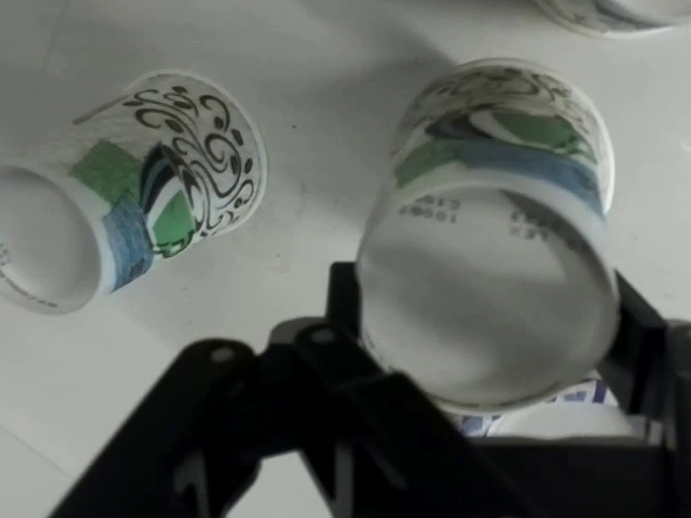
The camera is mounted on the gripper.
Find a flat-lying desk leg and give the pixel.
no flat-lying desk leg in view
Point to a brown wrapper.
not in frame
